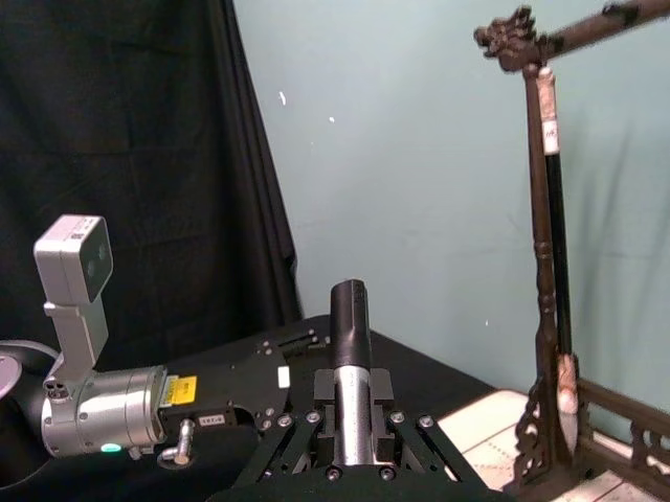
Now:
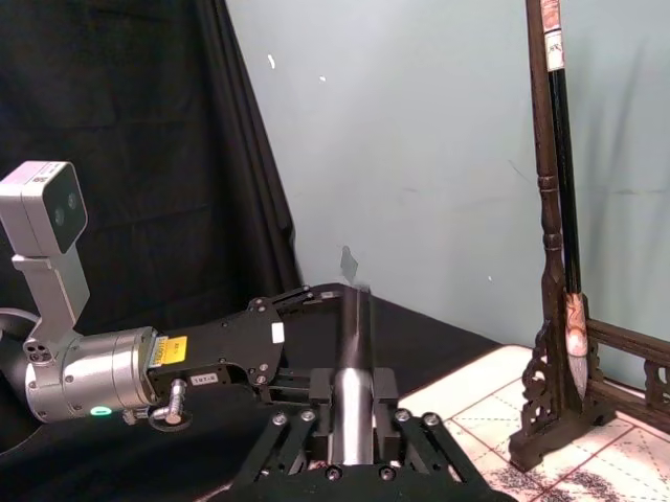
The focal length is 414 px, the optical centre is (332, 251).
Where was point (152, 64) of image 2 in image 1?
[167, 95]
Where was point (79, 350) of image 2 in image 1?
[93, 388]
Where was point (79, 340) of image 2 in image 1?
[93, 377]
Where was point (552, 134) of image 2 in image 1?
[547, 208]
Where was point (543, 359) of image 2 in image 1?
[536, 413]
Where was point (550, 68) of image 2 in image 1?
[546, 151]
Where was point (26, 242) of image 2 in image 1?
[59, 291]
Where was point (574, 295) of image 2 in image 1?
[565, 356]
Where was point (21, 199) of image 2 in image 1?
[60, 254]
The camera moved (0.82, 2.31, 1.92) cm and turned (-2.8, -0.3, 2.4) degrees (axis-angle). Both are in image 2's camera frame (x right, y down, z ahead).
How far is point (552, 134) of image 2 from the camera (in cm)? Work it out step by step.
In image 1: (547, 208)
Lens distortion: small
Without the rotation = (547, 208) rotated by (2.8, 0.3, -2.4) degrees = (549, 178)
Shift in y = 178 - 134 = 44 px
Pixels from centre = 178 - 251 = -73 px
Depth = (focal length * move down - pixels from centre * move ahead) / shift = (414 * 2.31 - (-73) * 1.92) / 44 = (956.34 - (-140.16)) / 44 = 1096.5 / 44 = 24.9 cm
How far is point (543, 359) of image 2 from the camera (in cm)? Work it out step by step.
In image 1: (536, 413)
Lens distortion: small
Without the rotation = (536, 413) rotated by (2.8, 0.3, -2.4) degrees = (541, 382)
Shift in y = 382 - 359 = 23 px
Pixels from centre = 382 - 251 = 131 px
Depth = (focal length * move down - pixels from centre * move ahead) / shift = (414 * 2.31 - 131 * 1.92) / 23 = (956.34 - 251.52) / 23 = 704.82 / 23 = 30.6 cm
